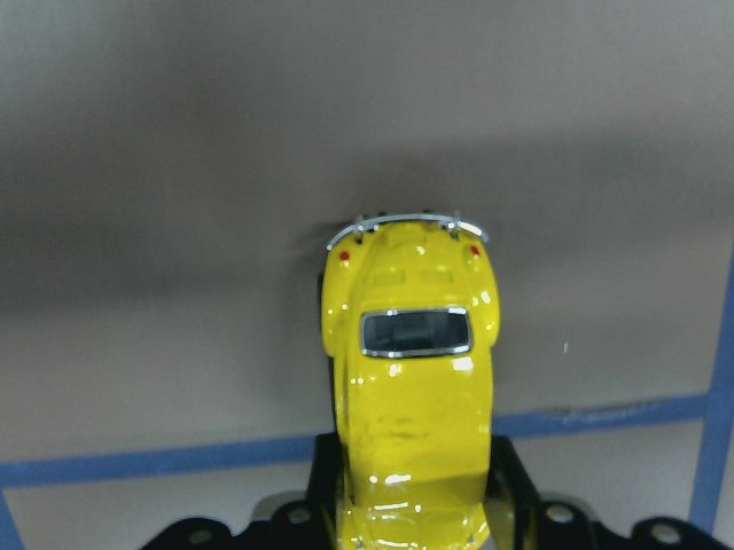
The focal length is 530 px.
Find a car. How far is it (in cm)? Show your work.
Position in the image: (411, 298)
Edge pixels: (333, 382), (493, 380)
Apparent size = √((493 - 333)² + (382 - 380)²) = 160 px
True size ≈ 4.0 cm
Distance = focal length · true size / apparent size = 530 · 4.0 / 160 = 13.2 cm
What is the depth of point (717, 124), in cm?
14.1
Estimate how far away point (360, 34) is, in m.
0.13
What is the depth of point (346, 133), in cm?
13.8
